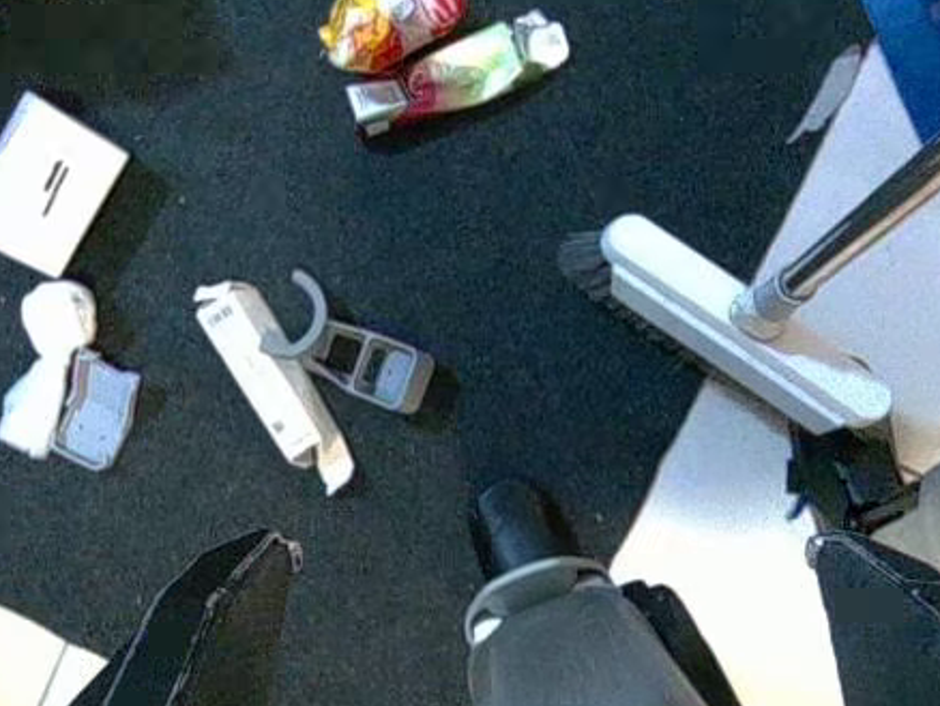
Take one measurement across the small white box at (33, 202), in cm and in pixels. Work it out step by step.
Real span: about 10.4 cm
Edges: (4, 257), (78, 121)
Span in the image = sqrt((78 - 4)^2 + (257 - 121)^2) = 155 px
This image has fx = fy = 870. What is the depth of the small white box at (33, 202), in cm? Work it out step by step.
Depth = focal length * real span / span in the image = 870 * 10.4 / 155 = 58.4 cm
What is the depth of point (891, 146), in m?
0.632
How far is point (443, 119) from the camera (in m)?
0.626
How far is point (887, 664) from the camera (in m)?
0.094
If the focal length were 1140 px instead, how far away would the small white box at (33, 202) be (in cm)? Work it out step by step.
Depth = focal length * real span / span in the image = 1140 * 10.4 / 155 = 76.5 cm
